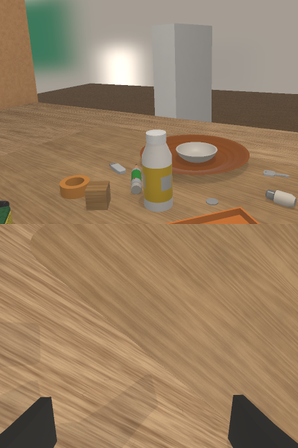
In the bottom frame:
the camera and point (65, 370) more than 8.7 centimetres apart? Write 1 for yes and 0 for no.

1

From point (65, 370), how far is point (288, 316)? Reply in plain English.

About 22.5 centimetres apart.

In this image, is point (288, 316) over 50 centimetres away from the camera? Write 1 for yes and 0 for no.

0

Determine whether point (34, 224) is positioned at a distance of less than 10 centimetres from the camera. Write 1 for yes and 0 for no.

0

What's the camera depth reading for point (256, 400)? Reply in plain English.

Around 18.4 centimetres.

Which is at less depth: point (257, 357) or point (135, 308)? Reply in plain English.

That's point (135, 308).

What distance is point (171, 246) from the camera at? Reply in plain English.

Depth: 18.6 centimetres.

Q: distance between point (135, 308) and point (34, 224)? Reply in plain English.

I get 9.7 centimetres.

